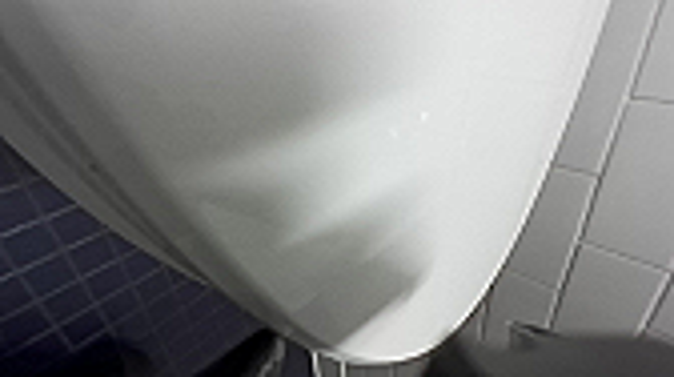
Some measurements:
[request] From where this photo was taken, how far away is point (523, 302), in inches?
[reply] 18.8 inches
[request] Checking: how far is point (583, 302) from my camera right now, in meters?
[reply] 0.421 meters
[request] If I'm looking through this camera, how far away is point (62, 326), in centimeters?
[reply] 49.8 centimeters
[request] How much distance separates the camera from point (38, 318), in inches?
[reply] 18.6 inches
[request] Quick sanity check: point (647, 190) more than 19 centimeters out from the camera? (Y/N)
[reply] Y
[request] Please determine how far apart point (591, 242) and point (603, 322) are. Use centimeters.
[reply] 10.5 centimeters
